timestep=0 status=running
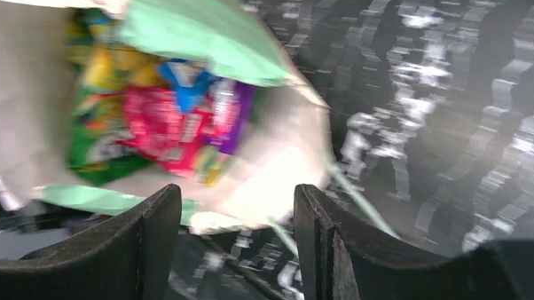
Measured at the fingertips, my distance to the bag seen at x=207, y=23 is 12.8 cm.
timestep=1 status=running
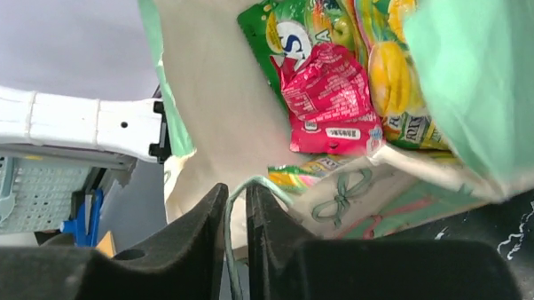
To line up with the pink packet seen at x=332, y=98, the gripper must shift right.
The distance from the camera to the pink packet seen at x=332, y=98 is 25.1 cm.
